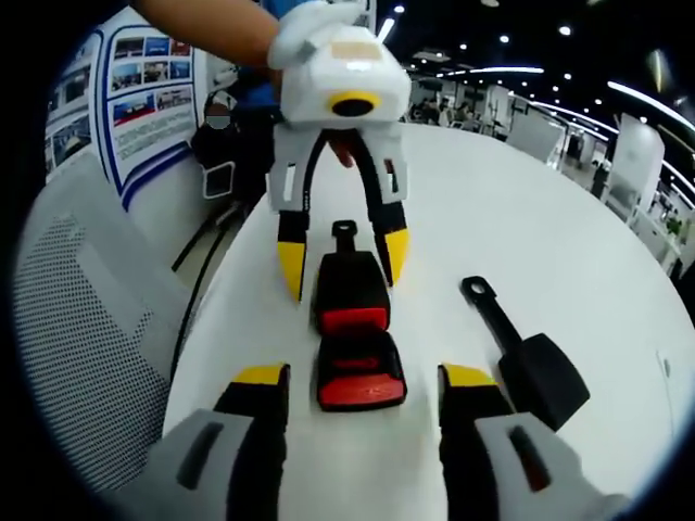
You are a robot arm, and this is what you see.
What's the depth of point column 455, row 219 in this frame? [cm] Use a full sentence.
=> From the viewpoint of this photo, point column 455, row 219 is 29.1 cm away.
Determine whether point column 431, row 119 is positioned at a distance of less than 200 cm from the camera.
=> no
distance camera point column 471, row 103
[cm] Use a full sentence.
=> The camera is separated from point column 471, row 103 by 431.5 cm.
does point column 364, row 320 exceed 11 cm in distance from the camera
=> yes
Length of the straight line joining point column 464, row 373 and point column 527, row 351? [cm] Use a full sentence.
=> A string stretched from point column 464, row 373 to point column 527, row 351 would measure 7.7 cm.
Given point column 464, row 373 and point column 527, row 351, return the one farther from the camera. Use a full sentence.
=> Between point column 464, row 373 and point column 527, row 351, the greater distance from the camera belongs to point column 527, row 351.
